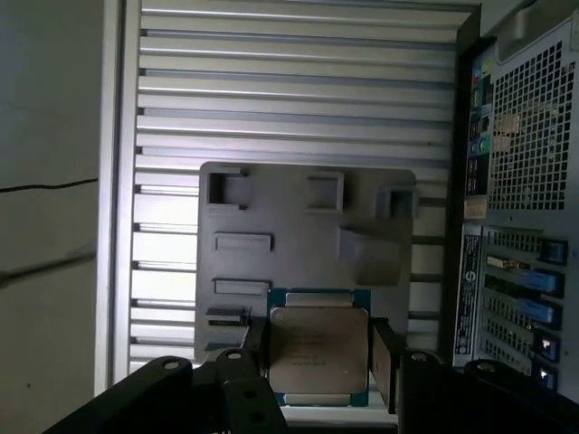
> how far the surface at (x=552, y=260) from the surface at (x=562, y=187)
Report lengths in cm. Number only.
4.7
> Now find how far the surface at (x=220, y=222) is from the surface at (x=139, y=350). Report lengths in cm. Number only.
16.1
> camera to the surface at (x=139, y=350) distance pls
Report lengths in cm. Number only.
37.4
